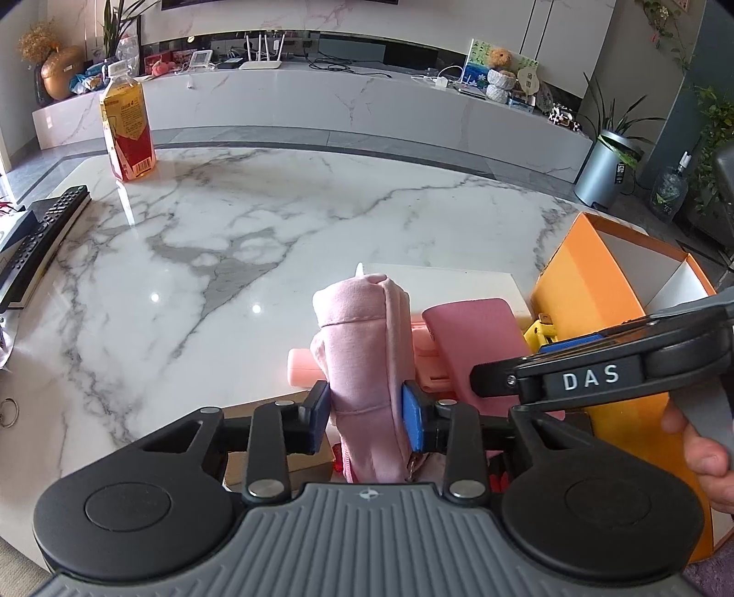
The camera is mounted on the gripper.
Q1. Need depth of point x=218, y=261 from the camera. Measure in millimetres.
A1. 310 millimetres.

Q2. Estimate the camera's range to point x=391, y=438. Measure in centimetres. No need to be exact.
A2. 13 centimetres.

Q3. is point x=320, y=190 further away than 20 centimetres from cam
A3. Yes.

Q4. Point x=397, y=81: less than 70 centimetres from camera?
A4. No.

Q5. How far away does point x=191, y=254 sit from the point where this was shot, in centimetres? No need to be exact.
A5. 31 centimetres.

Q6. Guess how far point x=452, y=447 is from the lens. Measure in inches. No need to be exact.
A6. 3 inches.

